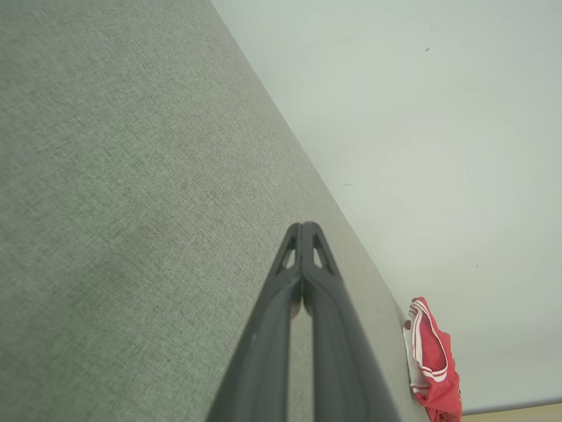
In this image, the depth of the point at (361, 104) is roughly 569 millimetres.
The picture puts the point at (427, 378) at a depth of 483 millimetres.
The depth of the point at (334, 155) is 628 millimetres.
